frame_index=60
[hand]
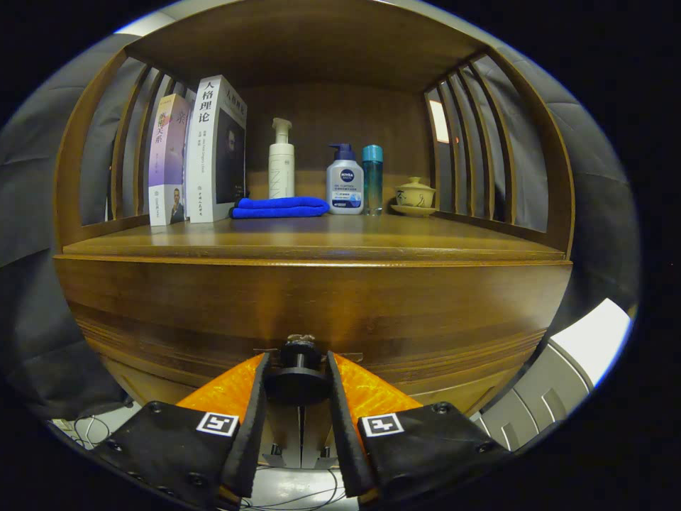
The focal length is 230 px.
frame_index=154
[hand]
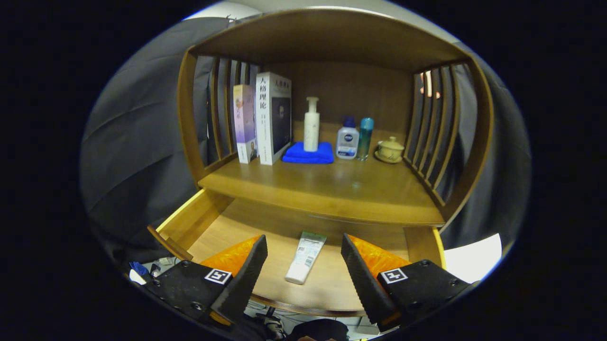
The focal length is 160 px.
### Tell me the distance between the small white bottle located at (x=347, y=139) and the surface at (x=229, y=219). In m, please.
About 0.39 meters.

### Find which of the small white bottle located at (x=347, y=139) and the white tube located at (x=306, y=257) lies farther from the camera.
The small white bottle.

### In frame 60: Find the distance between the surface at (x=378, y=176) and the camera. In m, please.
About 0.37 meters.

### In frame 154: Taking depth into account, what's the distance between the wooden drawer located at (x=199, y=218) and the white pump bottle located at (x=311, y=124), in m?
About 0.40 meters.

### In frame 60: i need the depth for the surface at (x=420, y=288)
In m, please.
About 0.13 meters.

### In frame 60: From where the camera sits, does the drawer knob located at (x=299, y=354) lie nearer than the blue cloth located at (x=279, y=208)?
Yes.

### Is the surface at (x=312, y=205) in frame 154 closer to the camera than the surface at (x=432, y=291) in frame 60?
No.

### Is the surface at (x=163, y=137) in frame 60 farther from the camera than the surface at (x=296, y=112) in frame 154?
No.

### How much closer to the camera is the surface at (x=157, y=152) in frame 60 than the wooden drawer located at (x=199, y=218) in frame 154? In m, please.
0.08 meters.

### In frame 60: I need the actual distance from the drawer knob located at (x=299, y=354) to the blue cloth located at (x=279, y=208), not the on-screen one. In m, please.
About 0.24 meters.

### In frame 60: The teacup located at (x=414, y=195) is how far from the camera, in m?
About 0.38 meters.

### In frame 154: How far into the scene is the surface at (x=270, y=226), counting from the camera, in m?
About 0.34 meters.

